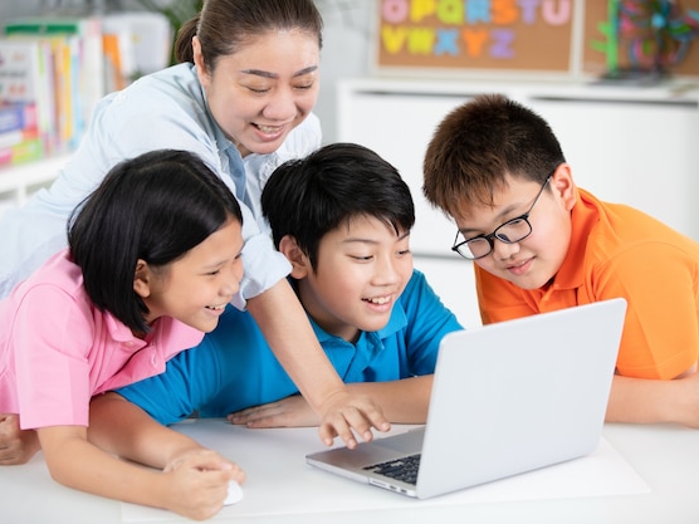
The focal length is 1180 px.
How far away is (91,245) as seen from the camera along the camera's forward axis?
1.38 m

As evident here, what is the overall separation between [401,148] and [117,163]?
2.93 m

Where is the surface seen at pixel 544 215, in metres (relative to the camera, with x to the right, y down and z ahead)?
(0.28, -0.07, 1.71)

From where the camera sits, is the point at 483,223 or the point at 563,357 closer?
the point at 563,357

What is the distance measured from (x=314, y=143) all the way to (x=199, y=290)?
2.36 ft

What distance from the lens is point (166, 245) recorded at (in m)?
1.36

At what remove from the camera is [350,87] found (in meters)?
4.36

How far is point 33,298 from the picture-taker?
1364 millimetres

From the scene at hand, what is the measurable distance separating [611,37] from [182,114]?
9.22 ft

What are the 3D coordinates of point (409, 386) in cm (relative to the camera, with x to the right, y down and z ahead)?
(8, 17, 157)

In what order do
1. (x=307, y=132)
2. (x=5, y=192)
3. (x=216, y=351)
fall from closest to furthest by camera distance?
(x=216, y=351) → (x=307, y=132) → (x=5, y=192)

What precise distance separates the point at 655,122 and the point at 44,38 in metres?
2.01

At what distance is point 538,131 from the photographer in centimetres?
178

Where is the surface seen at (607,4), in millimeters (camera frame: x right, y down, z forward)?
(906, -903, 4129)

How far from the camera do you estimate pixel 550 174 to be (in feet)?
5.73

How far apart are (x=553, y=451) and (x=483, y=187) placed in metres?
0.46

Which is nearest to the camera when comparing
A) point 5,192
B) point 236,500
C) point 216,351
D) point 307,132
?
point 236,500

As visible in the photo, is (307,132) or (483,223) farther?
(307,132)

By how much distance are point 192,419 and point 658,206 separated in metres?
2.78

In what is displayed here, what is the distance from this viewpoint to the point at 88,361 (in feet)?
4.63

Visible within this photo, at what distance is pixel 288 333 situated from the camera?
1523mm

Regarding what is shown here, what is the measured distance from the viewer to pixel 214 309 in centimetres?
142

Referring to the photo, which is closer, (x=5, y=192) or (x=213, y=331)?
(x=213, y=331)
